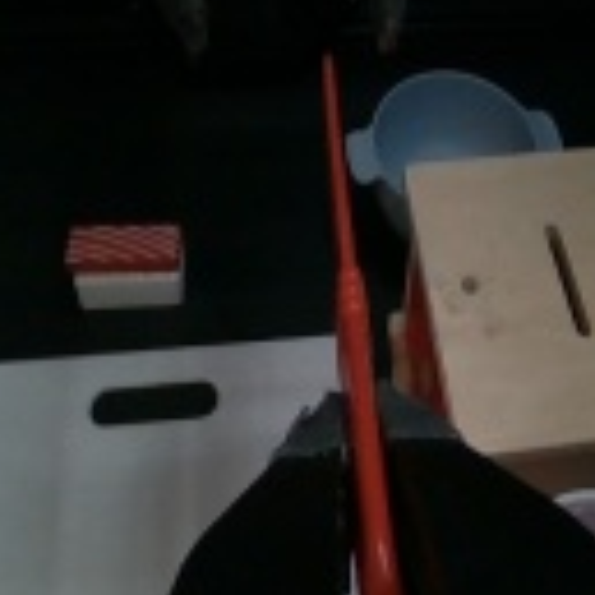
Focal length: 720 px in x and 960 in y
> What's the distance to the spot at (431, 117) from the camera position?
around 567 mm
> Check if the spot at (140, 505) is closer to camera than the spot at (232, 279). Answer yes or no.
yes
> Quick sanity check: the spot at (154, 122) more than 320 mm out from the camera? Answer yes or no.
yes
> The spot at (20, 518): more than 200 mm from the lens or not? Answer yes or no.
yes
